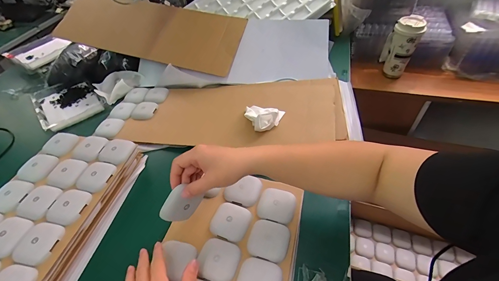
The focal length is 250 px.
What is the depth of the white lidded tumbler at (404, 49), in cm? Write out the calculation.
Edge pixels: (417, 14), (384, 75)
Actual span ≈ 22.4 cm
Span in the image = sqrt((417 - 384)^2 + (75 - 14)^2) = 69 px
Distance = focal length * actual span / span in the image = 250 * 22.4 / 69 = 81.2 cm
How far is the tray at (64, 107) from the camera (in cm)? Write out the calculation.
Edge pixels: (41, 125), (104, 99)
Actual span ≈ 20.9 cm
Span in the image = sqrt((104 - 41)^2 + (125 - 99)^2) = 68 px
Distance = focal length * actual span / span in the image = 250 * 20.9 / 68 = 76.8 cm
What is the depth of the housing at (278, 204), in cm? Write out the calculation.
Edge pixels: (258, 200), (295, 210)
Actual span ≈ 6.8 cm
Span in the image = sqrt((295 - 258)^2 + (210 - 200)^2) = 38 px
Distance = focal length * actual span / span in the image = 250 * 6.8 / 38 = 44.7 cm
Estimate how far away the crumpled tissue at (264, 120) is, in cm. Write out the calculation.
Edge pixels: (244, 114), (281, 118)
Actual span ≈ 8.7 cm
Span in the image = sqrt((281 - 244)^2 + (118 - 114)^2) = 37 px
Distance = focal length * actual span / span in the image = 250 * 8.7 / 37 = 58.8 cm
